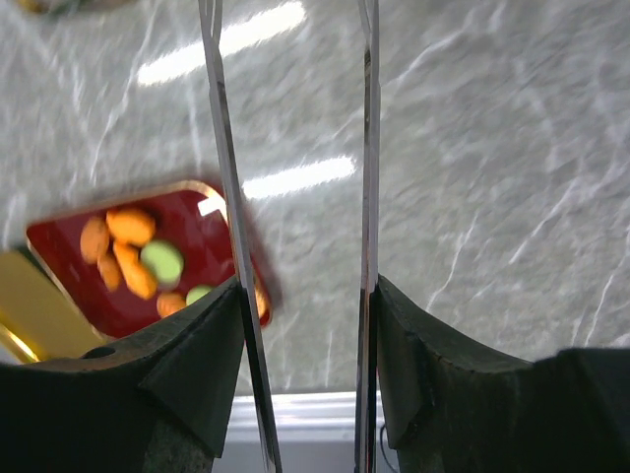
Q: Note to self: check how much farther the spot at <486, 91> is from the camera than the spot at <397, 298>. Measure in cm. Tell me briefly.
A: Around 14.4 centimeters, I think.
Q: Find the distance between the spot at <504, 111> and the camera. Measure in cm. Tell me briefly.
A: Maybe 26.3 centimeters.
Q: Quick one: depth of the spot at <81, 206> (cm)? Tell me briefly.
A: It's 38.3 centimeters away.
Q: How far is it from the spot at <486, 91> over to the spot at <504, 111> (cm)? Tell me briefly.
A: 1.9 centimeters
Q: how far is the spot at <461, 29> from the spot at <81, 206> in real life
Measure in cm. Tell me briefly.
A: 37.2 centimeters
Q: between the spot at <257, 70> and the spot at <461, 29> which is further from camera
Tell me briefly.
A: Probably the spot at <257, 70>.
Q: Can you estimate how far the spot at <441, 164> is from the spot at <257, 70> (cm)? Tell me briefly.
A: About 15.2 centimeters, straight-line.
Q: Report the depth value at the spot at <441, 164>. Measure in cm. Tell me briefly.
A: I'd say 29.0 centimeters.
